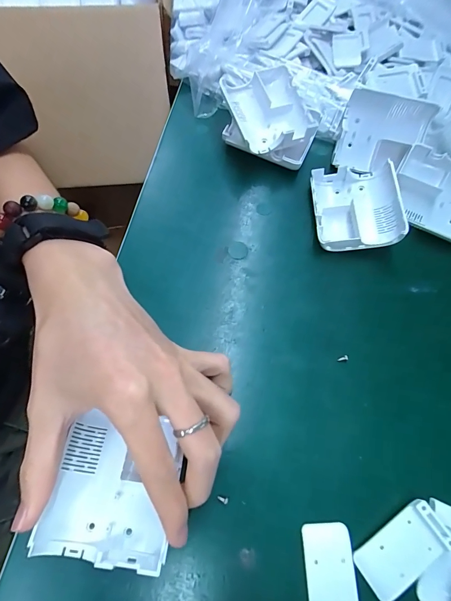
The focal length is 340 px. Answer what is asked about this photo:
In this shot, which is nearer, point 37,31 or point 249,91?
point 249,91

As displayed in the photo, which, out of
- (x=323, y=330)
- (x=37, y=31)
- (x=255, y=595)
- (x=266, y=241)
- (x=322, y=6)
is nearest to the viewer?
(x=255, y=595)

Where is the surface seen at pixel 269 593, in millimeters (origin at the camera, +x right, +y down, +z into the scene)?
(25, 167, 191)

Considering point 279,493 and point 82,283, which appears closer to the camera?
point 82,283

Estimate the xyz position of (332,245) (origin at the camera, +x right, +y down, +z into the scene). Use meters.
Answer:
(0.089, -0.046, 0.278)

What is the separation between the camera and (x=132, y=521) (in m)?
0.19

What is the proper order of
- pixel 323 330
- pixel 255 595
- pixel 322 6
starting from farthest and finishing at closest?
pixel 322 6, pixel 323 330, pixel 255 595

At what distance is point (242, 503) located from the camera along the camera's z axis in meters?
0.21

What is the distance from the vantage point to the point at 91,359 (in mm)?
164

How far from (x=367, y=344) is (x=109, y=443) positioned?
0.639ft

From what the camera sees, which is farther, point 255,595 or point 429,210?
point 429,210

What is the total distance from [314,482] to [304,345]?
0.09 meters

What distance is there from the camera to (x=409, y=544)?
0.646 ft

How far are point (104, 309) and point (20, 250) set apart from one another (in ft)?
0.23

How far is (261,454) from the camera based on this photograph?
22.2 cm

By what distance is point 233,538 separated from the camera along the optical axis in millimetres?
201

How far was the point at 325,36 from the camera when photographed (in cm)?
37.8

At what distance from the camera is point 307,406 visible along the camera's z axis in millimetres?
236

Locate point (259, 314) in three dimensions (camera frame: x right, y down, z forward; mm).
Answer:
(27, 11, 262)

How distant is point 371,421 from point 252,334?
4.04 inches

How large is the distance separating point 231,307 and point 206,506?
134 mm

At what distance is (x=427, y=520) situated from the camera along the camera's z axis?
19.8 cm
